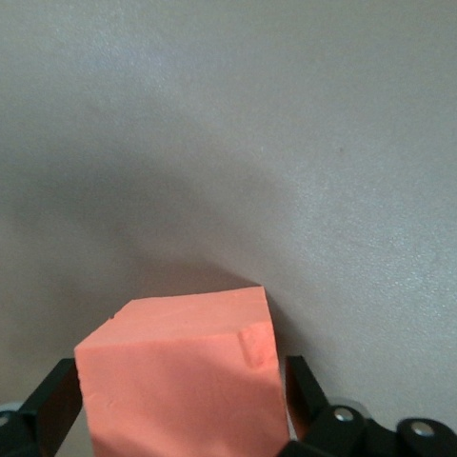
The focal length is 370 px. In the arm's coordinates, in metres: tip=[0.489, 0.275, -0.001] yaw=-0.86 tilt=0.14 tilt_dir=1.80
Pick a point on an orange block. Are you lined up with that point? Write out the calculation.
Orange block: at (179, 373)
Where the gripper would land: (183, 364)
Offset right in the picture ~ 0.009 m
Offset up in the picture ~ 0.020 m (measured in the arm's xy plane; from this camera angle, the point appears below the landing spot)
Picture right, in the arm's axes = (cos(yaw), sin(yaw)) = (cos(-0.86), sin(-0.86)) = (0.652, -0.758)
Picture up, in the arm's axes = (-sin(yaw), cos(yaw)) = (0.758, 0.652)
Move = offset right * picture right + offset up * picture up = 0.009 * (0.652, -0.758) + 0.020 * (0.758, 0.652) = (0.021, 0.006) m
Goal = tip + move = (0.489, 0.275) + (0.021, 0.006) = (0.510, 0.281) m
Length of the move = sqrt(0.021**2 + 0.006**2) = 0.022 m
Lined up (within 0.02 m)? 0.022 >= 0.02, so no
